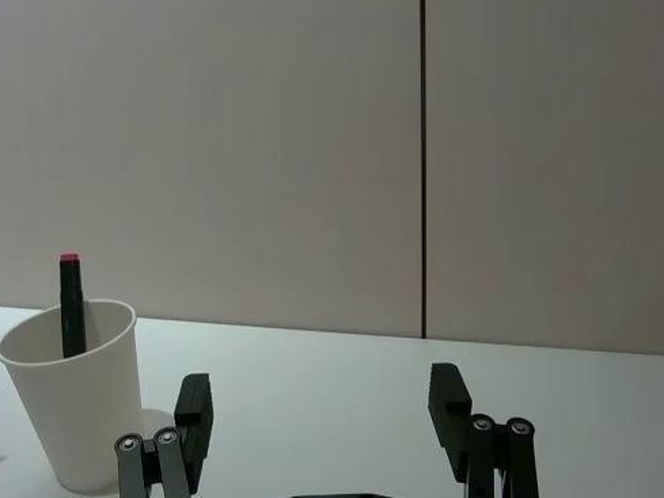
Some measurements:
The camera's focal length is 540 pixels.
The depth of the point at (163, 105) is 0.49 meters.
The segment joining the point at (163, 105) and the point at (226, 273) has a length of 0.18 meters.
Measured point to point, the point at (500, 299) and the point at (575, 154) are 0.14 meters apart.
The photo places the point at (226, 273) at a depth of 0.55 meters.
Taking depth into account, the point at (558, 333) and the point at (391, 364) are 0.15 meters apart.
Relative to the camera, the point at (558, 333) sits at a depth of 0.49 meters.
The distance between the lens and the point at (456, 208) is 0.47 meters.
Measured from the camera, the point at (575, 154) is 0.43 meters away.
